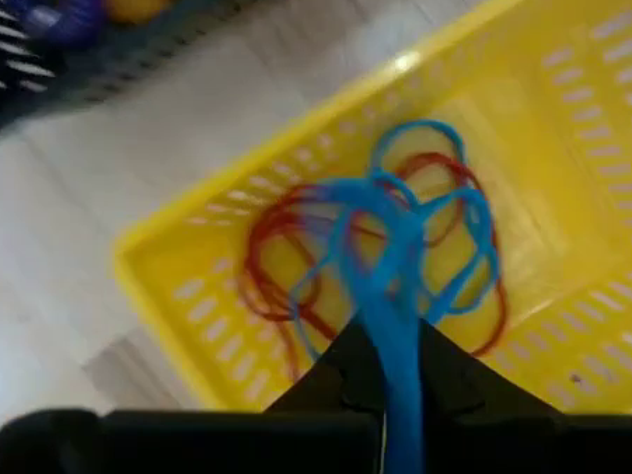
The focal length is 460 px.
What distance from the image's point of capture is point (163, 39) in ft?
0.405

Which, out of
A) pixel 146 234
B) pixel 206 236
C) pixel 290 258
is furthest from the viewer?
pixel 290 258

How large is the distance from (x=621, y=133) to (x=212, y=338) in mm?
140

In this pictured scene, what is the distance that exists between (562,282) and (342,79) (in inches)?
4.40

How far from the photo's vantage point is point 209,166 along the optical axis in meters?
0.170

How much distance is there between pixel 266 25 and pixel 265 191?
6.3 cm

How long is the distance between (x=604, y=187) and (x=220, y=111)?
141 mm

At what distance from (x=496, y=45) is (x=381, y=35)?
0.141 feet

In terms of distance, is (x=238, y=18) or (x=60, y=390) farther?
(x=60, y=390)

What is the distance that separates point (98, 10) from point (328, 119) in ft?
0.257

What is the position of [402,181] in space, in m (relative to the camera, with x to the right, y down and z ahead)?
(0.031, -0.020, 0.162)

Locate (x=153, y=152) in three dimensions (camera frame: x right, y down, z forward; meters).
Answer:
(-0.059, -0.031, 0.170)

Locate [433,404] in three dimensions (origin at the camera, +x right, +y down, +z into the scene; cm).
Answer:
(1.7, 2.4, 6.3)

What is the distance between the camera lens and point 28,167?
0.172m

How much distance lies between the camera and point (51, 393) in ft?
0.603

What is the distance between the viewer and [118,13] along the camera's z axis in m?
0.143

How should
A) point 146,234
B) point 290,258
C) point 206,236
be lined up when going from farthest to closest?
point 290,258
point 206,236
point 146,234

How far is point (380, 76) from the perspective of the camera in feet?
0.348

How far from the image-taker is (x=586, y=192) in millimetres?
162

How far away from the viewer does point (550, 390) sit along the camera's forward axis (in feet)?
0.464

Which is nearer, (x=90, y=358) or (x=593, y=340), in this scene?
(x=593, y=340)

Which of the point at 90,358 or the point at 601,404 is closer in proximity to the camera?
the point at 601,404

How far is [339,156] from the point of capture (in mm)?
159
